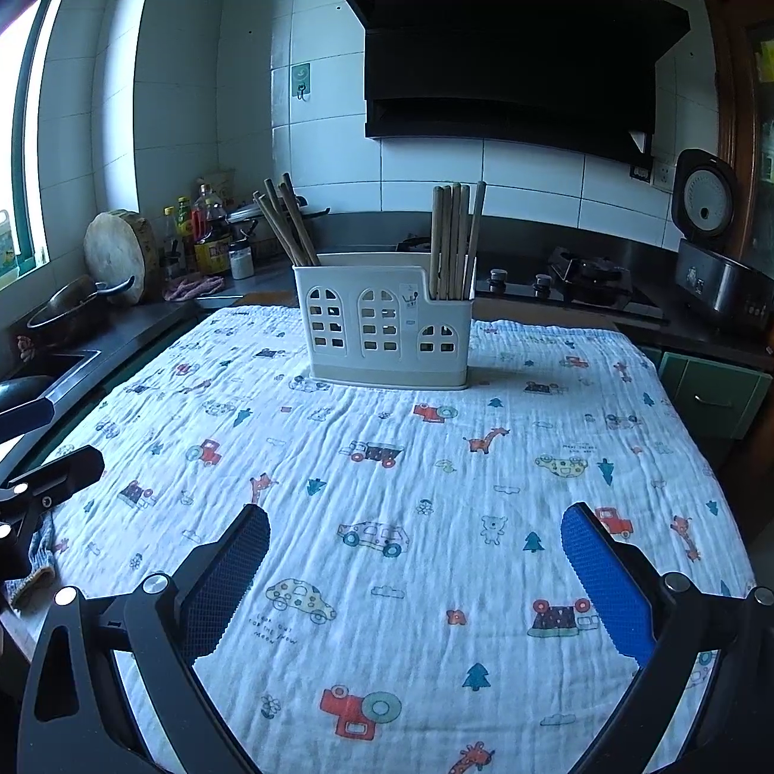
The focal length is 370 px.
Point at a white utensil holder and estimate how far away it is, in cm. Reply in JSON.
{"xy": [375, 328], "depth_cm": 38.5}
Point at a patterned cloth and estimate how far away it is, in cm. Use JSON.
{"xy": [415, 621], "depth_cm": 20.4}
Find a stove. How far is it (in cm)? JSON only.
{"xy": [570, 280], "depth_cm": 83.8}
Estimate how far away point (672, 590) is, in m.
0.059
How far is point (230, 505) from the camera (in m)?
0.278
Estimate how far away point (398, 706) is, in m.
0.156
